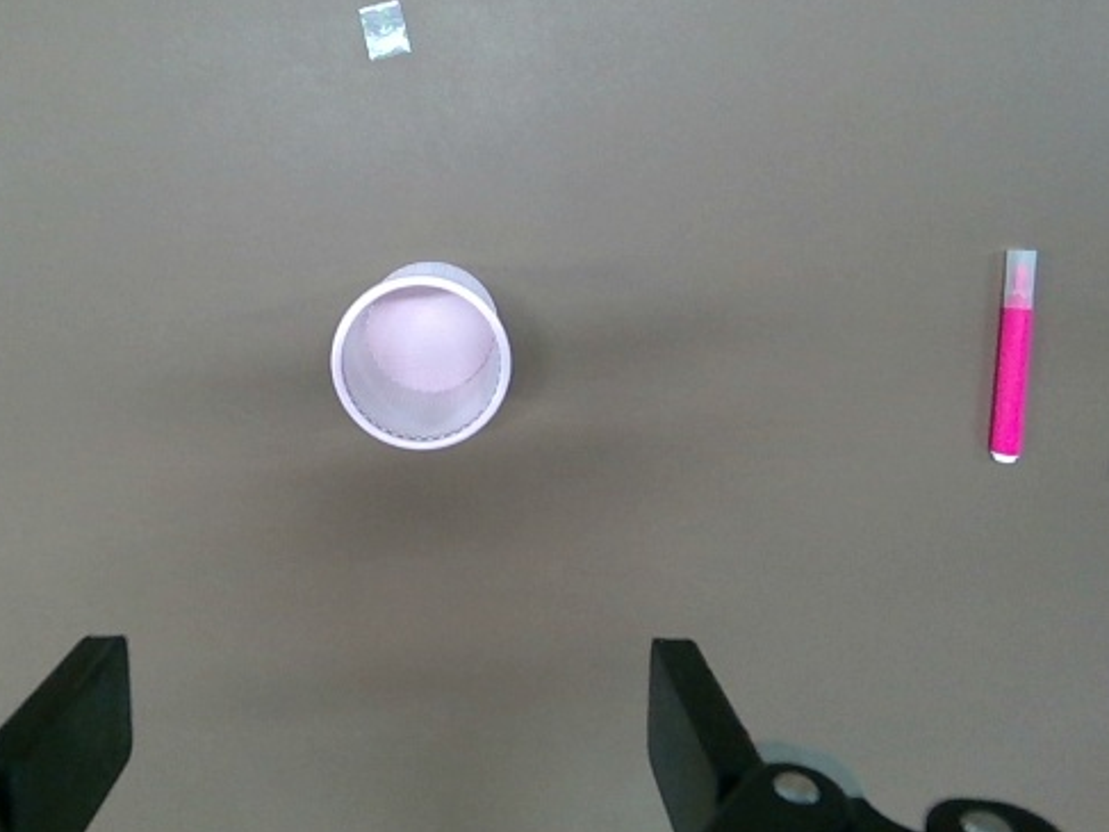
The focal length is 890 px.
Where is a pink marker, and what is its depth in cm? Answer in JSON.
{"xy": [1016, 320], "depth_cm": 52.3}
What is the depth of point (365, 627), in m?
0.575
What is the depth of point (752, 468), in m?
0.551
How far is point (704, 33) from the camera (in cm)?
50.4
